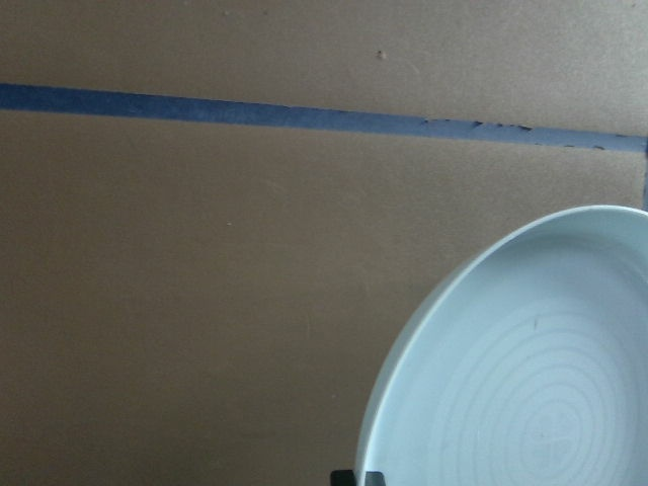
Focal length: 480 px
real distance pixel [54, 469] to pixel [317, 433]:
4.7 in
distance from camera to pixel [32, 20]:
7.3 in
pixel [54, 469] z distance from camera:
8.1 in
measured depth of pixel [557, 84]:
10.4 in
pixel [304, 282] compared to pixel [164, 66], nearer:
pixel [164, 66]
